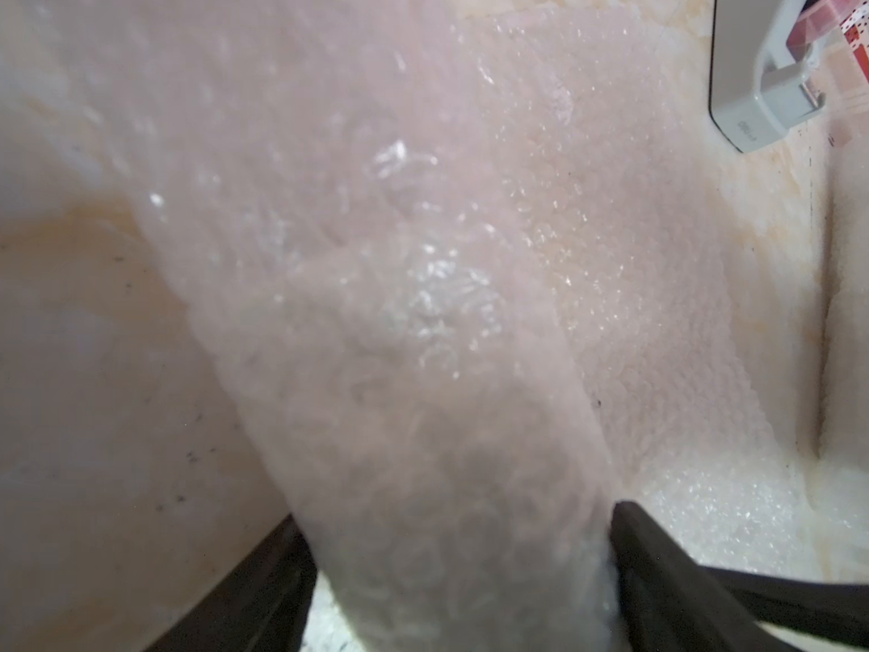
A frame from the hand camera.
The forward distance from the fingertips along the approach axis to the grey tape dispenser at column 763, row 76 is 18.7 cm.
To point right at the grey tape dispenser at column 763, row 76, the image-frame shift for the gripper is up.
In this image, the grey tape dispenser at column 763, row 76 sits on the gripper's right.
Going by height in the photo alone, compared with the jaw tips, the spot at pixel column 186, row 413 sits higher.
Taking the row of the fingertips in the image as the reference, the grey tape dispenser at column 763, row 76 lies above it.
